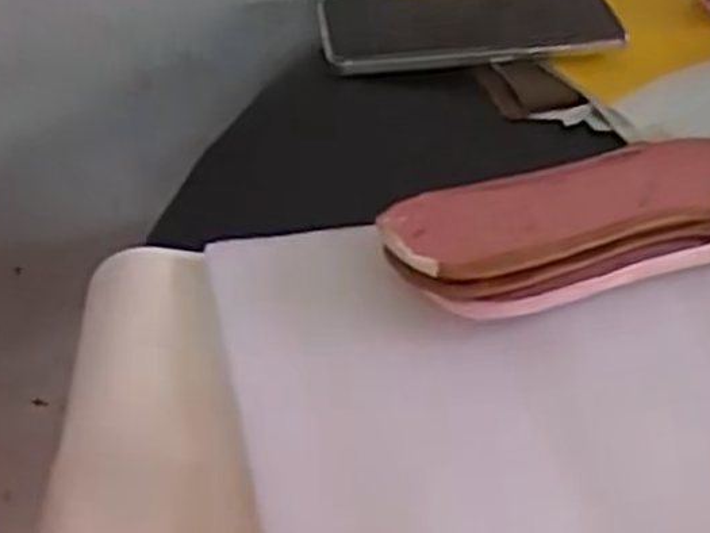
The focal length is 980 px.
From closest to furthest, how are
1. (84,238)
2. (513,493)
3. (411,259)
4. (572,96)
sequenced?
(513,493) → (411,259) → (572,96) → (84,238)

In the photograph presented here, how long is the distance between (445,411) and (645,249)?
0.365 ft

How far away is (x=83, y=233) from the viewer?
0.64 metres

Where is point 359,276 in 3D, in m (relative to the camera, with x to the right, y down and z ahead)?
(0.002, 0.004, 0.372)

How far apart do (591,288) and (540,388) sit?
52 mm

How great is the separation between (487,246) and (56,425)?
504 mm

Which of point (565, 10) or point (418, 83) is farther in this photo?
point (565, 10)

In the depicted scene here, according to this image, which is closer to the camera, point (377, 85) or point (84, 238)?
point (377, 85)

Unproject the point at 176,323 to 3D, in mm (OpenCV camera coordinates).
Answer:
(-65, 21, 367)

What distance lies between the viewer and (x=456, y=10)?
582 millimetres

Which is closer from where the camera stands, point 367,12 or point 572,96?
point 572,96

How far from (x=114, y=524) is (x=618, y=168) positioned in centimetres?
25.1

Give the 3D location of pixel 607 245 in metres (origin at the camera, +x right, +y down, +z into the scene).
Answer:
(0.100, -0.008, 0.383)

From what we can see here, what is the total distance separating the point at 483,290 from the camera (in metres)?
0.36

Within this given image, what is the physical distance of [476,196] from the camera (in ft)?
1.32

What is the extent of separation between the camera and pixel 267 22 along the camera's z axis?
2.064 ft

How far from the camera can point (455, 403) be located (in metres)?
0.34

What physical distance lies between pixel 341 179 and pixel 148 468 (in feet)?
0.80

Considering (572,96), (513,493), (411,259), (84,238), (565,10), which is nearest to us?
(513,493)

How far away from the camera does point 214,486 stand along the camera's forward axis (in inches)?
12.48

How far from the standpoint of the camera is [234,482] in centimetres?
31.7

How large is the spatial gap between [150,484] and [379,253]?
0.380ft

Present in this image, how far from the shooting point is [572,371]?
0.35m
